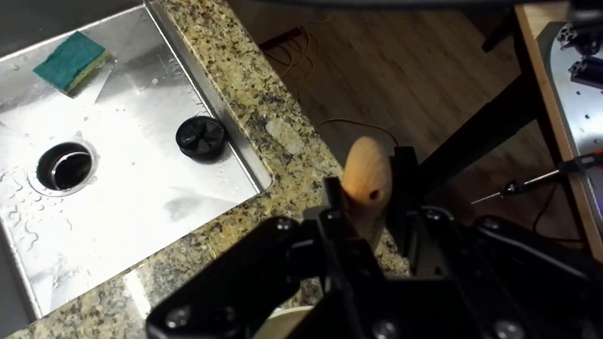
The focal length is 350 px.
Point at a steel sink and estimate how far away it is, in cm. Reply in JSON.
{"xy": [132, 189], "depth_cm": 60.3}
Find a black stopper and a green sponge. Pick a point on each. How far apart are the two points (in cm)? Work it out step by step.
Black stopper: at (200, 137), depth: about 61.5 cm
Green sponge: at (72, 61), depth: about 64.4 cm
Difference in the image plane: about 28.6 cm
Depth difference = 64.4 - 61.5 = 2.9 cm
Straight-line distance = sqrt(difference in the image plane^2 + depth difference^2) = sqrt(28.6^2 + 2.9^2) = 28.7 cm
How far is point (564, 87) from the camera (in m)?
0.524
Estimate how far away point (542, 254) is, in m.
0.110
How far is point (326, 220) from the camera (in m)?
0.128
